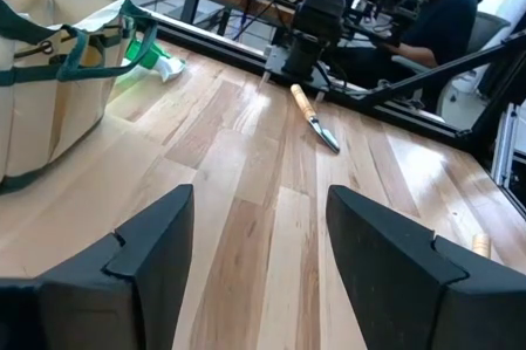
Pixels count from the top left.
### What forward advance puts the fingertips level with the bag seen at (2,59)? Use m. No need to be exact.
0.14 metres.

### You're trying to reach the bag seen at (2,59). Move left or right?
Left.

